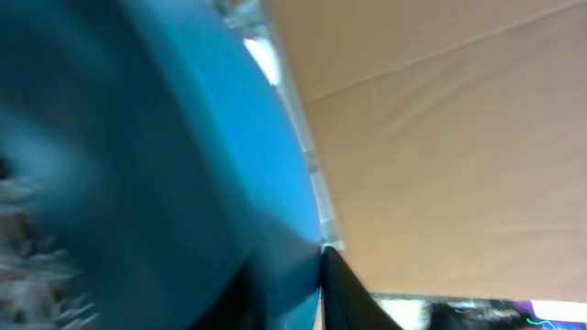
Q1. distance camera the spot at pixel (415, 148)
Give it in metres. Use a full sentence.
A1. The spot at pixel (415, 148) is at a depth of 0.484 metres.

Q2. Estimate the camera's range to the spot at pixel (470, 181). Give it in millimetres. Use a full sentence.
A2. The z-distance from the camera to the spot at pixel (470, 181) is 452 millimetres.

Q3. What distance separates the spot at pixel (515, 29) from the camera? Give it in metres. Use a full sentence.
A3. The range from the camera to the spot at pixel (515, 29) is 0.371 metres.

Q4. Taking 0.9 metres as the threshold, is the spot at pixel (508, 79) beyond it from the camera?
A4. No

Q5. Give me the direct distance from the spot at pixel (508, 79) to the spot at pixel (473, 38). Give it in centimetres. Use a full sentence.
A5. Going straight from the spot at pixel (508, 79) to the spot at pixel (473, 38) covers 7.2 centimetres.

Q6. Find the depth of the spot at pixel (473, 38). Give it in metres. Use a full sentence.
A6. From the viewpoint of this photo, the spot at pixel (473, 38) is 0.398 metres away.

